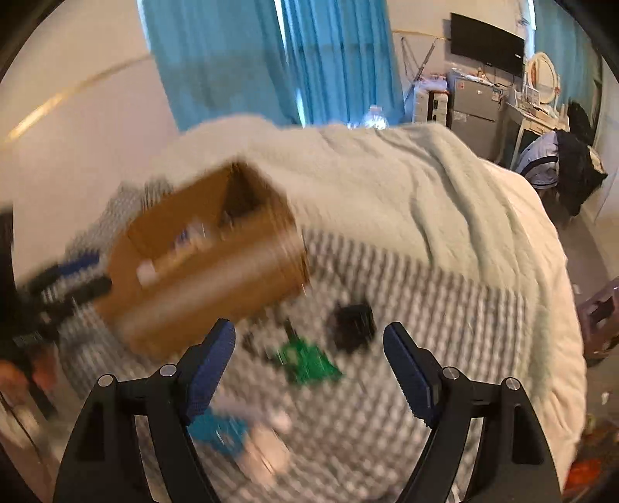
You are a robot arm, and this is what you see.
Prompt: How far is pixel (326, 413) from where the picture was taken?
a) 22.5 cm
b) 12.4 cm
c) 40.8 cm
d) 74.0 cm
Response: a) 22.5 cm

Prompt: Need depth of the green packet @ (309, 364) from the camera.
a) 52.2 cm
b) 26.6 cm
Response: b) 26.6 cm

Prompt: Find the depth of pixel (337, 336).
a) 13.4 cm
b) 29.2 cm
Response: b) 29.2 cm

Prompt: Say which is more distant from the camera: pixel (123, 252) or pixel (326, 165).
a) pixel (326, 165)
b) pixel (123, 252)
Response: a) pixel (326, 165)

Prompt: Give me the range from the camera to pixel (474, 213).
a) 36.5 cm
b) 23.7 cm
Response: a) 36.5 cm

Prompt: Which is closer to where the photo was taken from, pixel (319, 458) or pixel (363, 242)?
a) pixel (319, 458)
b) pixel (363, 242)
Response: a) pixel (319, 458)

Prompt: How far do you reckon pixel (123, 252) is from the green packet @ (309, 364)?
a) 16.3 cm
b) 69.2 cm
c) 7.9 cm
d) 33.6 cm
Response: d) 33.6 cm

